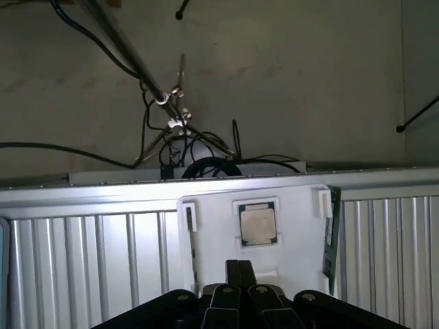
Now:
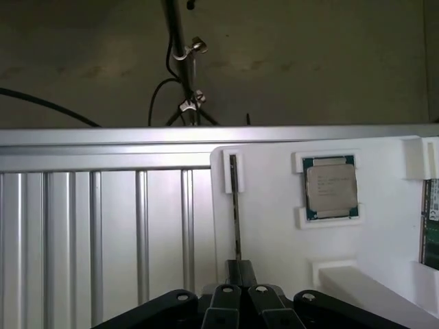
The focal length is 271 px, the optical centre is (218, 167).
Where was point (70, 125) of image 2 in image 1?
[72, 133]
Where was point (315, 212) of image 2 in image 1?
[246, 241]
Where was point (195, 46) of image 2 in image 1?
[175, 91]
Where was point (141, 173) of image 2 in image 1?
[130, 214]
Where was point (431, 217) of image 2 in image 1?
[327, 241]
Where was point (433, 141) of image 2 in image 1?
[326, 193]
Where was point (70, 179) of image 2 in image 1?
[81, 221]
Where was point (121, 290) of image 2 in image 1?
[120, 294]
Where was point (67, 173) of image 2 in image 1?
[79, 217]
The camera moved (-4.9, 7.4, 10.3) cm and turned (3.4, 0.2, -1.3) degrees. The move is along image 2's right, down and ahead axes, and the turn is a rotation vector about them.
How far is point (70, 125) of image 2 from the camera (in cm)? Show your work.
Same point in image 1: (72, 133)
Lens distortion: small
Without the rotation = (72, 133) rotated by (-3.4, -0.2, 1.3) degrees = (72, 146)
Disparity in y = 146 - 125 = 21 px
Pixels from centre = 146 - 167 = -21 px
Depth = (focal length * move down - pixels from centre * move ahead) / disparity = (271 * 7.4 - (-21) * 10.3) / 21 = (2005.4 - (-216.3)) / 21 = 2221.7 / 21 = 105.8 cm
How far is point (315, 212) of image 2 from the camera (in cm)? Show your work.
Same point in image 1: (246, 241)
Lens distortion: small
Without the rotation = (246, 241) rotated by (-3.4, -0.2, 1.3) degrees = (244, 259)
Disparity in x = 244 - 315 = -71 px
Pixels from centre = 244 - 218 = 26 px
Depth = (focal length * move right - pixels from centre * move ahead) / disparity = (271 * (-4.9) - 26 * 10.3) / (-71) = (-1327.9 - 267.8) / (-71) = -1595.7 / (-71) = 22.5 cm
